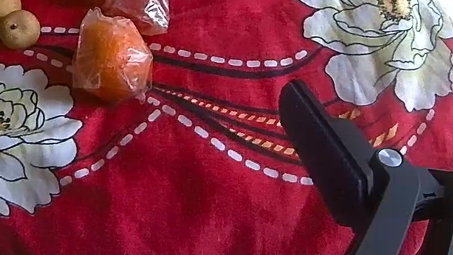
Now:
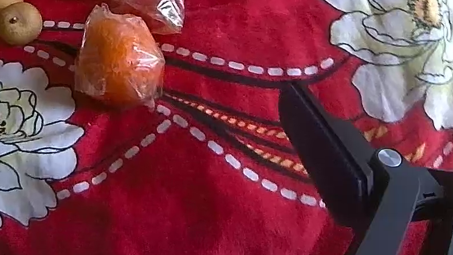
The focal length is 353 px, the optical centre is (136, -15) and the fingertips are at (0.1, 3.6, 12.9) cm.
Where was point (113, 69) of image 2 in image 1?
[107, 64]
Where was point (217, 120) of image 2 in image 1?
[202, 108]
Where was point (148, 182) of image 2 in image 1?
[142, 166]
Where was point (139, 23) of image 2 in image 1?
[128, 24]
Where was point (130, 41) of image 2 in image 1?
[121, 39]
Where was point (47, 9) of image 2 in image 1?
[44, 16]
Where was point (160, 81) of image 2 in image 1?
[149, 75]
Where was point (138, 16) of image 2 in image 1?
[128, 18]
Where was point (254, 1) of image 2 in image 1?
[232, 2]
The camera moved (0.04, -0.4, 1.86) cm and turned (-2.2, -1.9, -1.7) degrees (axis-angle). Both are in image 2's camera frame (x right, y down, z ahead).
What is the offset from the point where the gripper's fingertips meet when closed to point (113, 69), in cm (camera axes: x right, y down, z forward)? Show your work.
Match in image 1: (107, 64)
Lens distortion: small
With the camera's turn undone = (107, 64) rotated by (2.2, 1.9, 1.7) degrees = (117, 49)
Parallax in y = 49 − 69 = -20 px
Pixels from centre = 49 − (-15) = 64 px
Depth = (focal length × move down − pixels from centre × move ahead) / parallax = (353 × (-0.4) − 64 × 1.86) / (-20) = (-141.2 − 119.04) / (-20) = -260.24 / (-20) = 13.0 cm
Right of the camera = (x − centre x) × depth / focal length = (113 − 136) × 13.0 / 353 = -0.8 cm
Down from the camera = (y − centre y) × depth / focal length = (69 − (-15)) × 13.0 / 353 = 3.1 cm
Offset = (right, down, depth) − fingertips = (-0.8, 3.1, 13.0) − (0.1, 3.6, 12.9) = (-0.9, -0.5, 0.1) cm
Would the fingertips close on that exact spot? yes
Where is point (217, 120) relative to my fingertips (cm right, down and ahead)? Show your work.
Match in image 1: (202, 108)
Lens distortion: too large to triangulate
Depth by eye ≈ 13.3 cm
Right of the camera ≈ 3.3 cm
Down from the camera ≈ 5.5 cm
Offset = (right, down, depth) − fingertips = (3.3, 5.5, 13.3) − (0.1, 3.6, 12.9) = (3.2, 1.9, 0.4) cm
Would the fingertips close on that exact spot? no
